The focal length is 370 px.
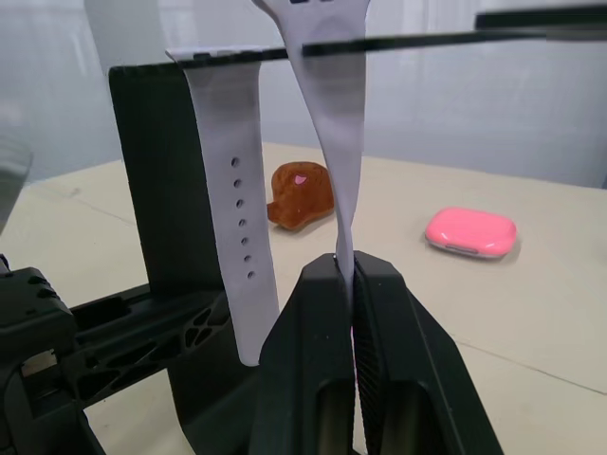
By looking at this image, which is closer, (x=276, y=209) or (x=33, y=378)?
(x=33, y=378)

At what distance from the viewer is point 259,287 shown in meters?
0.143

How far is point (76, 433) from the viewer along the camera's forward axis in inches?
4.11

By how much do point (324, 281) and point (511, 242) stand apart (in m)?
0.306

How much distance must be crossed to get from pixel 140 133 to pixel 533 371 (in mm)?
240

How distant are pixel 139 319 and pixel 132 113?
0.065 meters

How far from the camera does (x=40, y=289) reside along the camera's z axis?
0.112 meters

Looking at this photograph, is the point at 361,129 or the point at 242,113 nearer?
the point at 361,129

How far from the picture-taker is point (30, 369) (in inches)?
3.97

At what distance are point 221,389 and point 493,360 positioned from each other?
0.163 m

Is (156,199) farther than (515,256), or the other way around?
(515,256)

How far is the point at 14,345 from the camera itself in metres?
0.095

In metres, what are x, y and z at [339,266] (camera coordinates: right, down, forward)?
(0.008, 0.009, 0.082)

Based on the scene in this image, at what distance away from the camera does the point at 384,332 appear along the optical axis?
0.064 metres

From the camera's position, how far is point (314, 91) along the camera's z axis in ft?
0.240

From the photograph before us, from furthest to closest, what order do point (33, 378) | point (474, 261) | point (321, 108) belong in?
point (474, 261), point (33, 378), point (321, 108)

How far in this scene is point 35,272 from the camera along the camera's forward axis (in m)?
0.121

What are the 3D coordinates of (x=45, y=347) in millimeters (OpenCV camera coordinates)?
(-69, 32, 100)

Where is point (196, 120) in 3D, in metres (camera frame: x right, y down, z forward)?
(-0.032, -0.032, 0.114)

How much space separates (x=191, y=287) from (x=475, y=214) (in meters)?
0.314

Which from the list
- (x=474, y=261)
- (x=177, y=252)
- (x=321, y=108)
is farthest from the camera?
(x=474, y=261)

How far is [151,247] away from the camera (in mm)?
130
